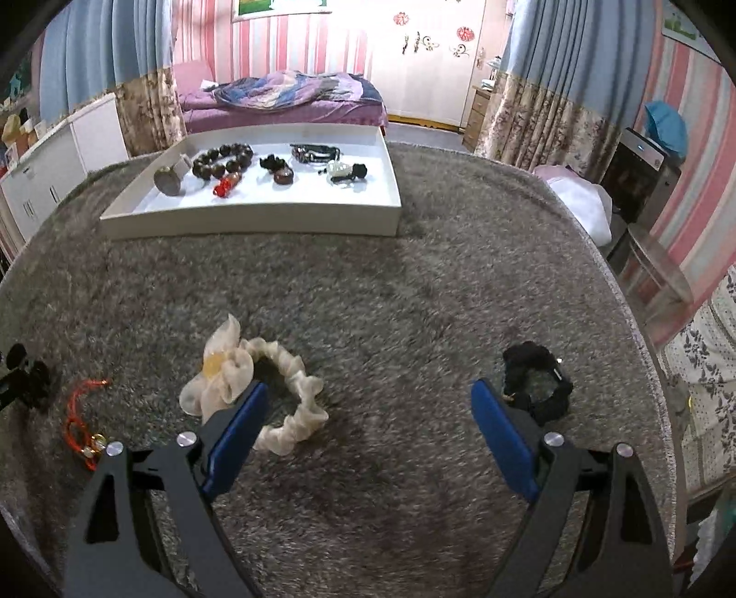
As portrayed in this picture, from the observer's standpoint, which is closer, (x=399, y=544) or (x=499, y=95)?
(x=399, y=544)

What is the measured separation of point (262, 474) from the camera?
12.4 cm

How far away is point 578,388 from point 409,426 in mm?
145

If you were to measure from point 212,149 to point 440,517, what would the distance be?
0.487m

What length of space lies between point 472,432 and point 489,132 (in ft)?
5.412

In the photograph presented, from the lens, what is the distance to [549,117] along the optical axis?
3.608 feet

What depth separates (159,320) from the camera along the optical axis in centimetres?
17.3

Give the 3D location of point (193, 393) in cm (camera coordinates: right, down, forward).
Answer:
(-10.0, 5.3, 13.4)

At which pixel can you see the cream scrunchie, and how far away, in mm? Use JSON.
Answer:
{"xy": [301, 405], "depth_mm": 133}

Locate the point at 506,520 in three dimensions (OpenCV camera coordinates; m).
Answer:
(0.080, 0.127, 0.113)

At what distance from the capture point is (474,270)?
0.241 metres

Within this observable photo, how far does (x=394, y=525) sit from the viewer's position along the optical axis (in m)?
0.113

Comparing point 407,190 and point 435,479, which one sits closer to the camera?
point 435,479

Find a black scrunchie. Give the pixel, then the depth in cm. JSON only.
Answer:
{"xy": [524, 356], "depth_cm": 17.3}

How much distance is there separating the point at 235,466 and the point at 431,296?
0.179 metres

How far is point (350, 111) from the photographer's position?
172.3cm

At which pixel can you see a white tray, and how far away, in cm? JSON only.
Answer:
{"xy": [258, 221], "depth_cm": 23.2}

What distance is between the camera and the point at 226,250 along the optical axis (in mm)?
225

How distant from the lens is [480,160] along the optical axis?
0.430 metres

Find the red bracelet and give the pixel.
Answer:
(73, 416)

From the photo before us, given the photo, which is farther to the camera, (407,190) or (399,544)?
(407,190)
